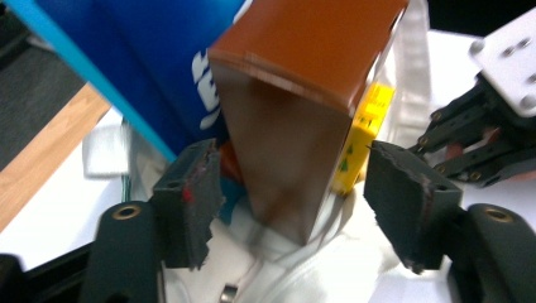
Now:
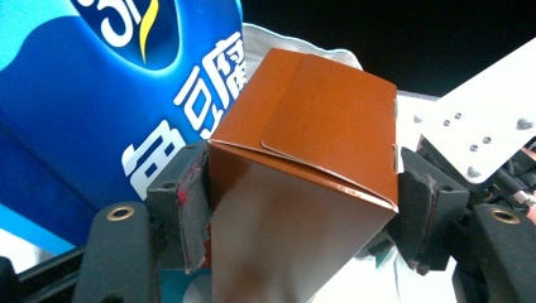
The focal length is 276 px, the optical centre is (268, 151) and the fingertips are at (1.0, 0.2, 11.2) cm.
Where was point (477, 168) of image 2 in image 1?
[532, 99]
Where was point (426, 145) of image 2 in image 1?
[483, 77]
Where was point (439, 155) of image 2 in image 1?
[492, 87]
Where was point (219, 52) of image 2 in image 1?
out of view
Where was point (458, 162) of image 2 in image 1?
[513, 94]
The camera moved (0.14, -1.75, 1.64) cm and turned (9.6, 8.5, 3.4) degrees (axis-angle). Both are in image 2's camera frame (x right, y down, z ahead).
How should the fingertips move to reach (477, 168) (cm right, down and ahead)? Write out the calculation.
Same point in image 1: (532, 99)
Lens distortion: small
Without the rotation = (532, 99) rotated by (-9.6, -8.5, -3.4) degrees = (457, 137)
Parallax in y = 137 - 168 = -31 px
Pixels from centre = 137 - 151 = -14 px
Depth = (focal length * move down - pixels from centre * move ahead) / parallax = (276 * (-1.75) - (-14) * 1.64) / (-31) = (-483 - (-22.96)) / (-31) = -460.04 / (-31) = 14.8 cm
Right of the camera ≈ 11.4 cm
Down from the camera ≈ 0.9 cm
Offset = (right, down, depth) - fingertips = (11.4, 0.9, 14.8) - (1.0, 0.2, 11.2) = (10.4, 0.7, 3.6) cm
Would the fingertips close on that exact spot? no
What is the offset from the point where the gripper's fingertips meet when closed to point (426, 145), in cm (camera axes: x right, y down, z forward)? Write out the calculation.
Same point in image 1: (483, 77)
Lens distortion: small
Without the rotation = (483, 77) rotated by (-9.6, -8.5, -3.4) degrees = (416, 120)
Parallax in y = 120 - 145 = -25 px
Pixels from centre = 120 - 151 = -31 px
Depth = (focal length * move down - pixels from centre * move ahead) / parallax = (276 * (-1.75) - (-31) * 1.64) / (-25) = (-483 - (-50.84)) / (-25) = -432.16 / (-25) = 17.3 cm
Right of the camera = (x - centre x) * depth / focal length = (426 - 268) * 17.3 / 276 = 9.9 cm
Down from the camera = (y - centre y) * depth / focal length = (145 - 151) * 17.3 / 276 = -0.4 cm
Offset = (right, down, depth) - fingertips = (9.9, -0.4, 17.3) - (1.0, 0.2, 11.2) = (8.9, -0.6, 6.1) cm
Would the fingertips close on that exact spot? no
